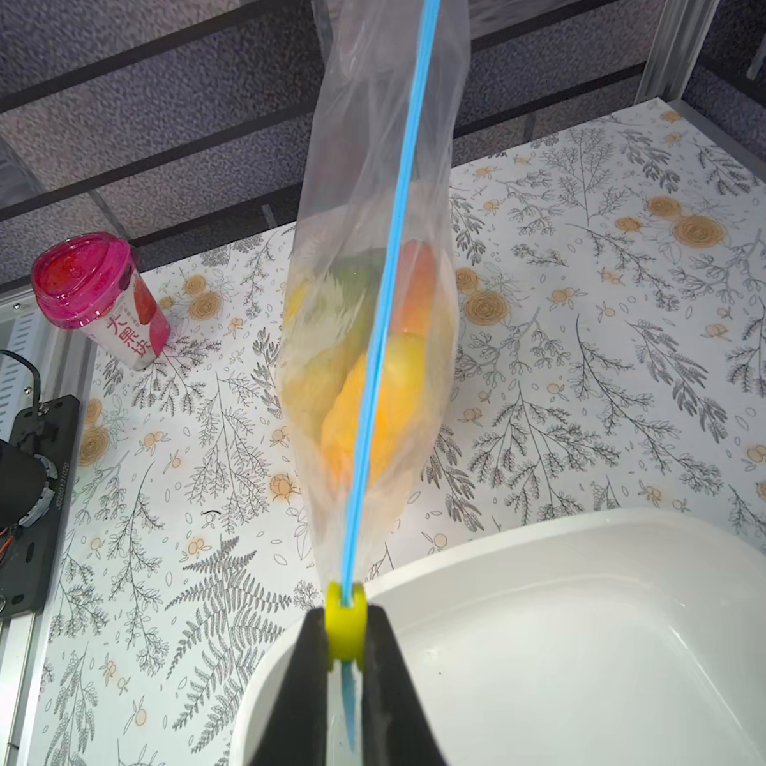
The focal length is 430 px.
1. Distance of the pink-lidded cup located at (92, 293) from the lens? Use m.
0.374 m from the camera.
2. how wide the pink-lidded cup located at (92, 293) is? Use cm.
Best guess: 8.1 cm.
